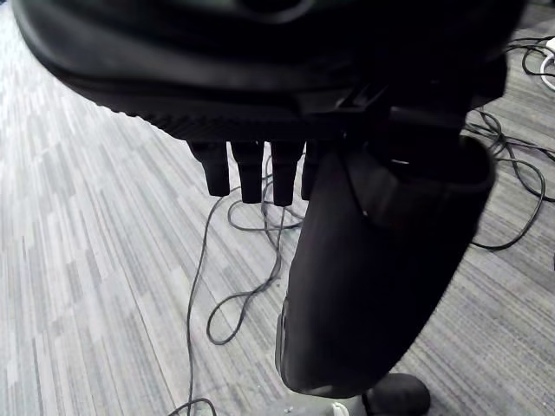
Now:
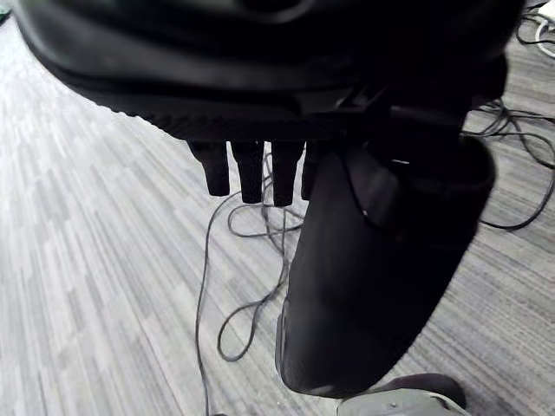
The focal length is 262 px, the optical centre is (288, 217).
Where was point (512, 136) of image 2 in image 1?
[506, 162]
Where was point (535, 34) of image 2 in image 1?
[540, 66]
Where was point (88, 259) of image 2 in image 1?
[89, 235]
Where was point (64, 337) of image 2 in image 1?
[60, 307]
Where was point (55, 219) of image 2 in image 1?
[60, 193]
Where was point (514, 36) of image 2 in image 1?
[520, 65]
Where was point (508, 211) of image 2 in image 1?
[492, 232]
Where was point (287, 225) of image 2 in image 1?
[284, 223]
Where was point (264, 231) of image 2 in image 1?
[262, 227]
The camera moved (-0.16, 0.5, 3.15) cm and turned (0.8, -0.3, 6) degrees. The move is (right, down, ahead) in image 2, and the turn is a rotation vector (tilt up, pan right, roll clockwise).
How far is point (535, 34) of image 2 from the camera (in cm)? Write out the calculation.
In image 1: (540, 66)
Lens distortion: too large to triangulate
Estimated depth ≈ 64.2 cm
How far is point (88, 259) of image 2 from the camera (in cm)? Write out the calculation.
In image 1: (89, 235)
Lens distortion: small
Without the rotation = (89, 235) rotated by (-0.8, 0.3, -6) degrees = (94, 259)
Disparity in x = 94 - 88 = 6 px, too small to triangulate
Estimated depth ≈ 89.6 cm
